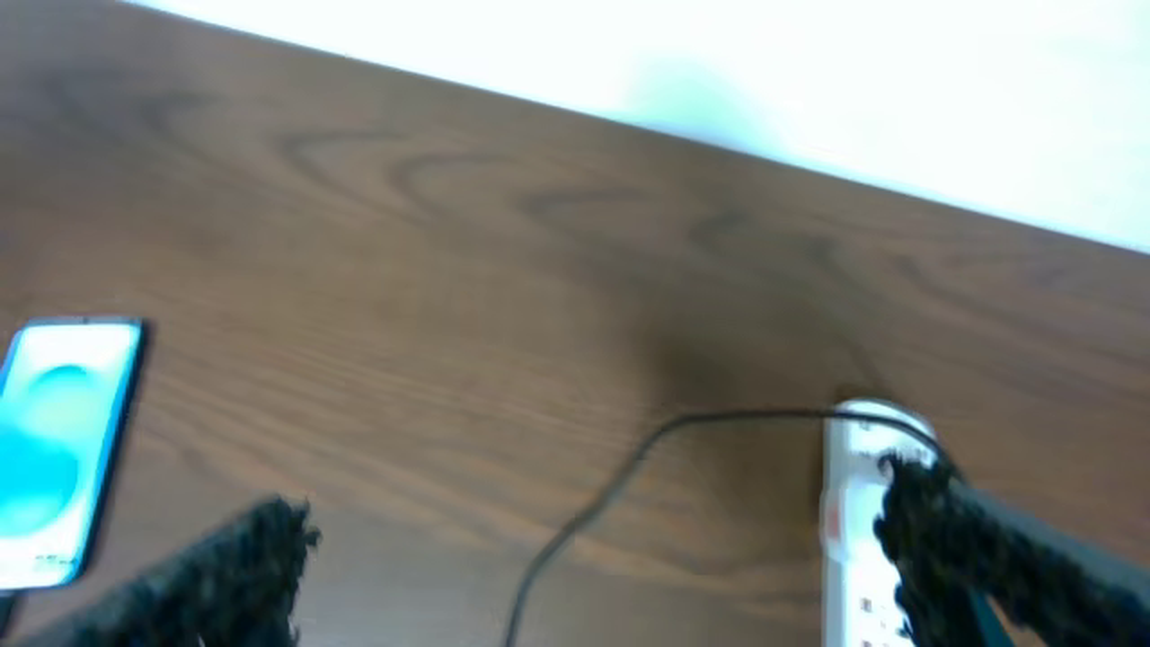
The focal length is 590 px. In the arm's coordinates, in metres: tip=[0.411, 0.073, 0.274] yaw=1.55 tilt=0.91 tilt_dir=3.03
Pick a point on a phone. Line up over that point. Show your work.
Phone: pixel (69, 374)
Spot straight below the gripper: (517, 596)
Gap right in the picture ≈ -0.284 m
Gap up in the picture ≈ 0.120 m
Picture right, in the arm's axes = (cos(yaw), sin(yaw)) = (cos(1.55), sin(1.55)) = (0.021, 1.000)
Picture up, in the arm's axes = (-sin(yaw), cos(yaw)) = (-1.000, 0.021)
Move = gap right × picture right + gap up × picture up = -0.284 × (0.021, 1.000) + 0.120 × (-1.000, 0.021) = (-0.126, -0.281) m
Target = tip + move = (0.411, 0.073) + (-0.126, -0.281) = (0.285, -0.208) m
Distance to move = √((-0.126)² + (-0.281)²) = 0.308 m
Lined up before the move (within 0.02 m)? 0.308 ≥ 0.02, so no
